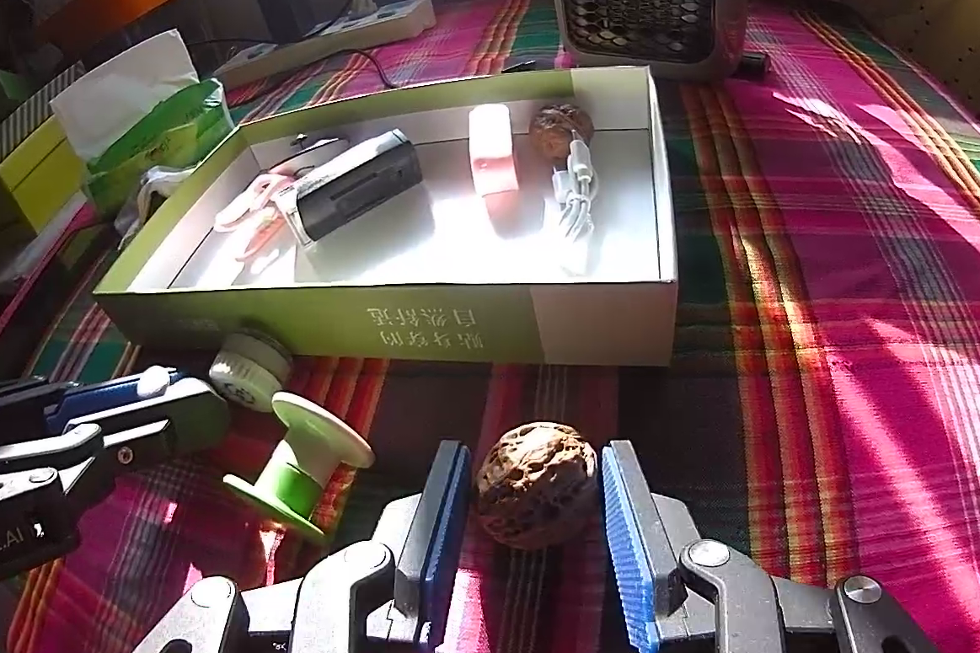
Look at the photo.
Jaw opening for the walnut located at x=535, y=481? 1.1 inches.
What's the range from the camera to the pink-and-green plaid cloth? 5.2 inches.
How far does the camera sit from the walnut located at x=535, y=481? 4.3 inches.
